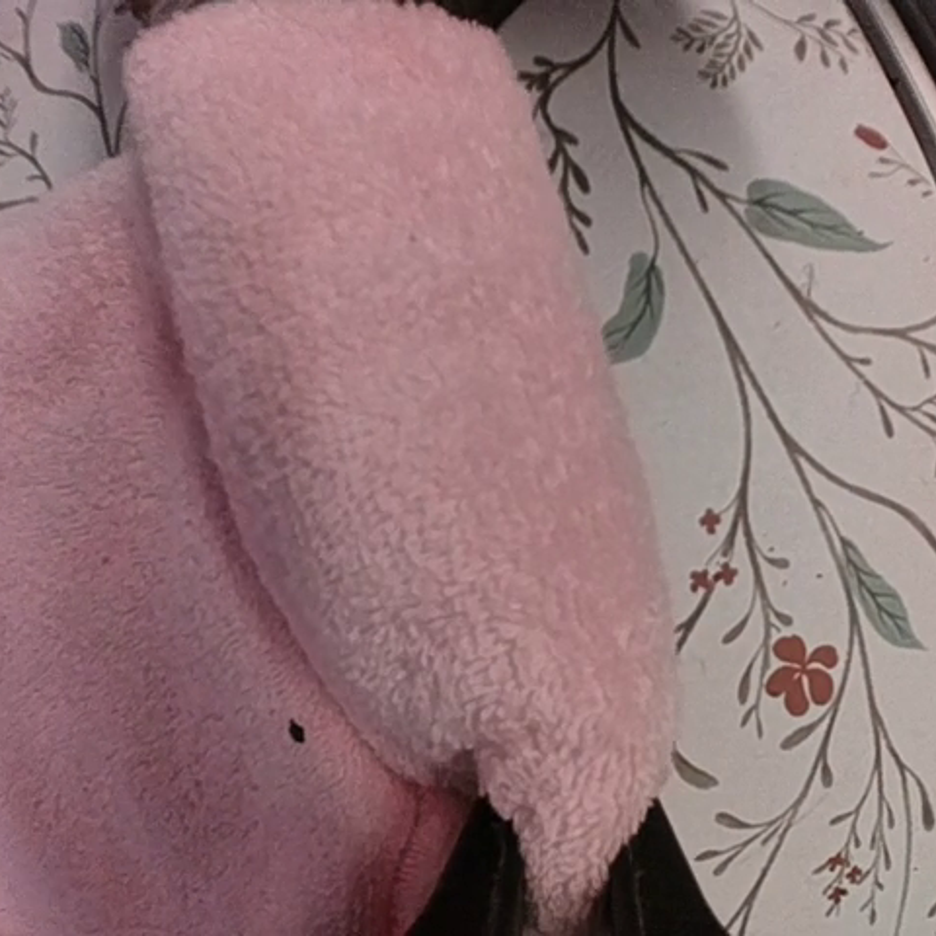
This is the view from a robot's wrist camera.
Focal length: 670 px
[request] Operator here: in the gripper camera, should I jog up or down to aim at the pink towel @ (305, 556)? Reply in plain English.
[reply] Direction: up.
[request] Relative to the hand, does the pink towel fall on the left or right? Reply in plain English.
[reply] Left, as far as I can tell.
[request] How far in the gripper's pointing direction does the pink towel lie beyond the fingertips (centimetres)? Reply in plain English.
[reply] It's 0.5 cm.
